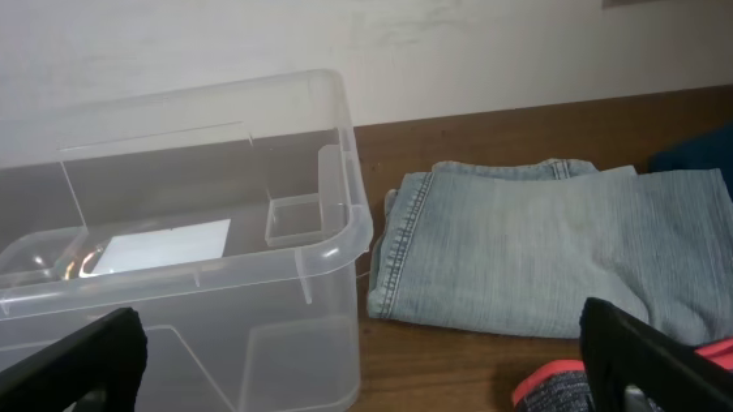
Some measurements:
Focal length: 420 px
Query: If someone accidentally deleted half the image and the part of the container near (167,204) survived, which half went, left or right?
Result: right
Query: To reach the container near (167,204) from the image centre, should the gripper move away from or towards the image's left edge?
Result: towards
Query: To set a cup down as far from the denim near (500,248) as possible, which side of the image should it go on, right or left?
Result: left
